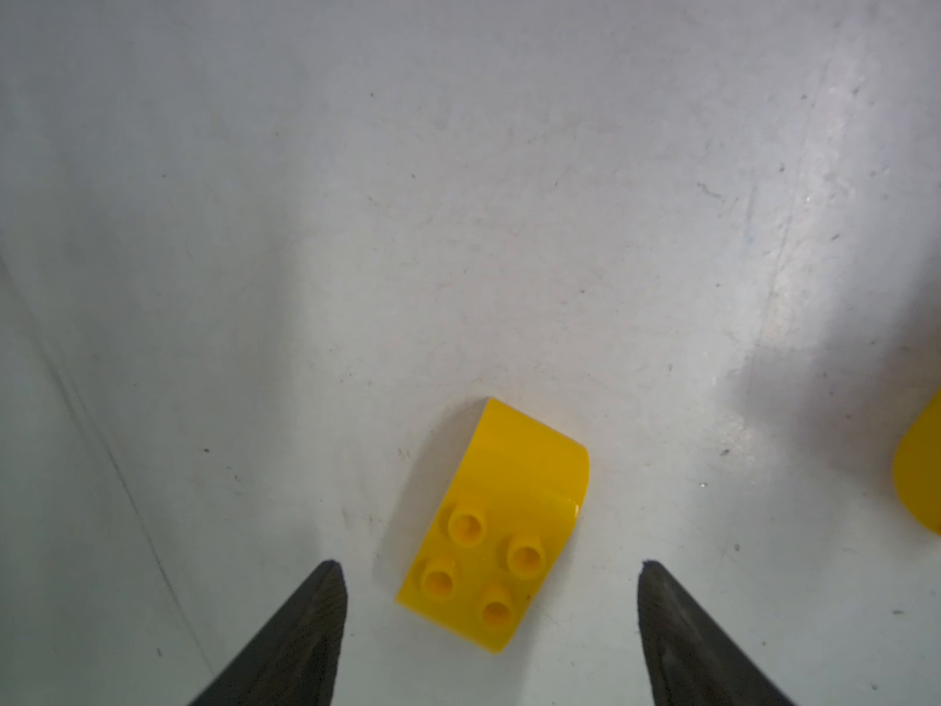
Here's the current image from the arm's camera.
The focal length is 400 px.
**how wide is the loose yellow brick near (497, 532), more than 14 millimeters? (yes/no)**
Yes.

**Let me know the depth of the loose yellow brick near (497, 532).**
95 millimeters.

